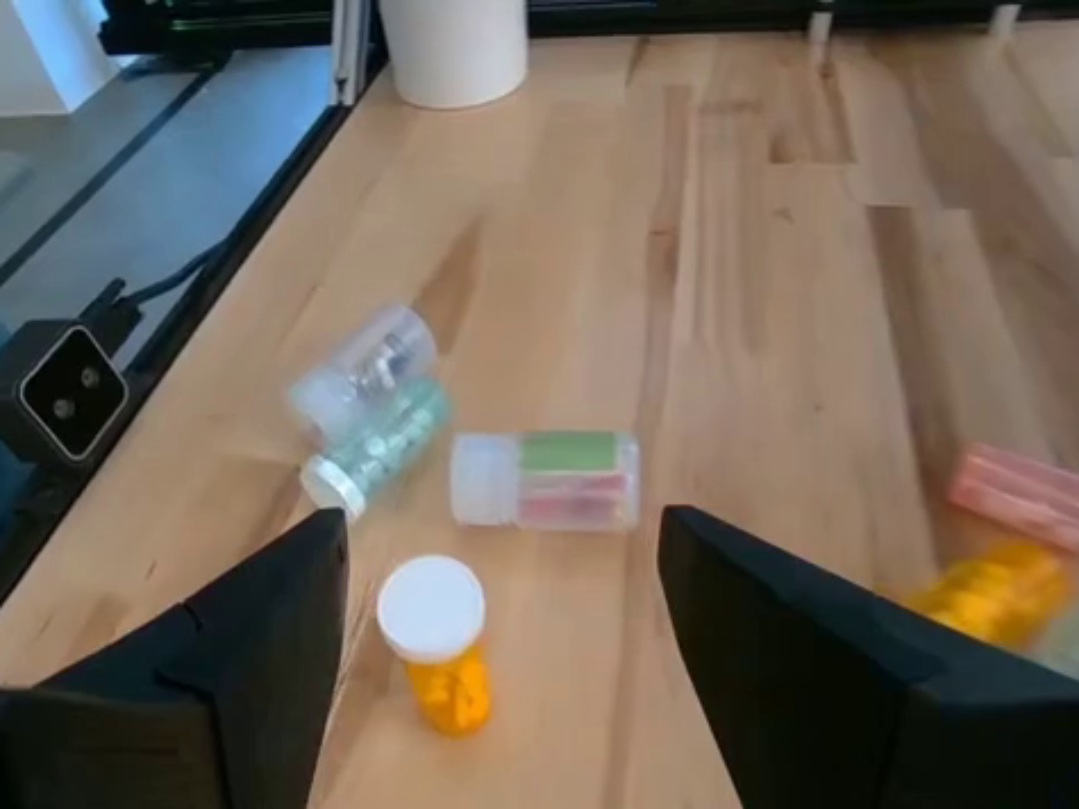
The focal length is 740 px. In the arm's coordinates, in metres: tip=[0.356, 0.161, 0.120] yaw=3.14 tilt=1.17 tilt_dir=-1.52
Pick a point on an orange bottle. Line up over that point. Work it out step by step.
Orange bottle: pixel (437, 648)
Spot straight below the gripper: below the picture
Error right in the picture ≈ -0.022 m
Error up in the picture ≈ 0.019 m
Picture right, in the arm's axes = (cos(yaw), sin(yaw)) = (cos(3.14), sin(3.14)) = (-1.000, 0.002)
Picture up, in the arm's axes = (-sin(yaw), cos(yaw)) = (-0.002, -1.000)
Move = error right × picture right + error up × picture up = -0.022 × (-1.000, 0.002) + 0.019 × (-0.002, -1.000) = (0.022, -0.019) m
Target = tip + move = (0.356, 0.161) + (0.022, -0.019) = (0.378, 0.142) m
Distance to move = √(0.022² + (-0.019)²) = 0.029 m
Lined up already (within 0.02 m)? 0.029 ≥ 0.02, so no
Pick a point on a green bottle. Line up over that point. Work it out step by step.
Green bottle: pixel (546, 480)
Spot straight below the gripper: below the picture
Error right in the picture ≈ 0.009 m
Error up in the picture ≈ 0.091 m
Picture right, in the arm's axes = (cos(yaw), sin(yaw)) = (cos(3.14), sin(3.14)) = (-1.000, 0.002)
Picture up, in the arm's axes = (-sin(yaw), cos(yaw)) = (-0.002, -1.000)
Move = error right × picture right + error up × picture up = 0.009 × (-1.000, 0.002) + 0.091 × (-0.002, -1.000) = (-0.009, -0.091) m
Target = tip + move = (0.356, 0.161) + (-0.009, -0.091) = (0.347, 0.070) m
Distance to move = √((-0.009)² + (-0.091)²) = 0.091 m
Lined up already (within 0.02 m)? 0.091 ≥ 0.02, so no
